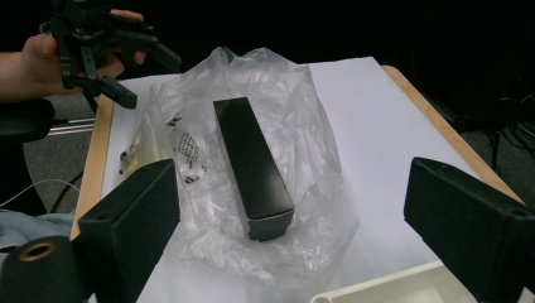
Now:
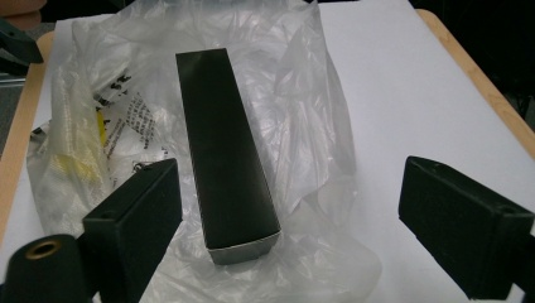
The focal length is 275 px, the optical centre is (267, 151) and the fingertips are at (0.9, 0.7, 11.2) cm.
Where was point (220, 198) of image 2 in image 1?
[254, 190]
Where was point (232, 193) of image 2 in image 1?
[262, 187]
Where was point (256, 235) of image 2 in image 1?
[280, 211]
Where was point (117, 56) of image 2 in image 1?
[174, 103]
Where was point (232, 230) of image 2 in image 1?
[264, 208]
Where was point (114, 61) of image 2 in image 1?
[171, 107]
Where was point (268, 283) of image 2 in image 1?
[287, 246]
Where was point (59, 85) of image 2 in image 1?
[148, 120]
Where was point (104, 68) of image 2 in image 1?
[165, 112]
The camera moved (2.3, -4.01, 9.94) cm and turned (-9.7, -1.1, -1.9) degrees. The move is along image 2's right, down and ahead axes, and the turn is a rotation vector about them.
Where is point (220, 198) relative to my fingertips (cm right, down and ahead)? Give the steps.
Same point in image 1: (254, 190)
Lens distortion: small
With the camera's turn undone = (254, 190) rotated by (9.7, 1.1, 1.9) degrees = (259, 143)
Parallax in y = 143 − 198 = -55 px
Pixels from centre = 143 − 151 = -8 px
Depth = (focal length × move down − pixels from centre × move ahead) / parallax = (275 × (-4.01) − (-8) × 9.94) / (-55) = (-1102.75 − (-79.52)) / (-55) = -1023.23 / (-55) = 18.6 cm
Right of the camera = (x − centre x) × depth / focal length = (220 − 267) × 18.6 / 275 = -3.2 cm
Down from the camera = (y − centre y) × depth / focal length = (198 − 151) × 18.6 / 275 = 3.2 cm
From the fingertips = (right, down, depth) − fingertips = (-3.2, 3.2, 18.6) − (0.9, 0.7, 11.2) = (-4.1, 2.5, 7.4) cm
Is that point where the fingertips would close? no
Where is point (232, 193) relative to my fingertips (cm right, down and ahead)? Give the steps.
Same point in image 1: (262, 187)
Lens distortion: small
With the camera's turn undone = (262, 187) rotated by (9.7, 1.1, 1.9) degrees = (267, 140)
Parallax in y = 140 − 193 = -53 px
Pixels from centre = 140 − 151 = -11 px
Depth = (focal length × move down − pixels from centre × move ahead) / parallax = (275 × (-4.01) − (-11) × 9.94) / (-53) = (-1102.75 − (-109.34)) / (-53) = -993.41 / (-53) = 18.7 cm
Right of the camera = (x − centre x) × depth / focal length = (232 − 267) × 18.7 / 275 = -2.4 cm
Down from the camera = (y − centre y) × depth / focal length = (193 − 151) × 18.7 / 275 = 2.9 cm
From the fingertips = (right, down, depth) − fingertips = (-2.4, 2.9, 18.7) − (0.9, 0.7, 11.2) = (-3.3, 2.2, 7.5) cm
Is that point where the fingertips would close? no
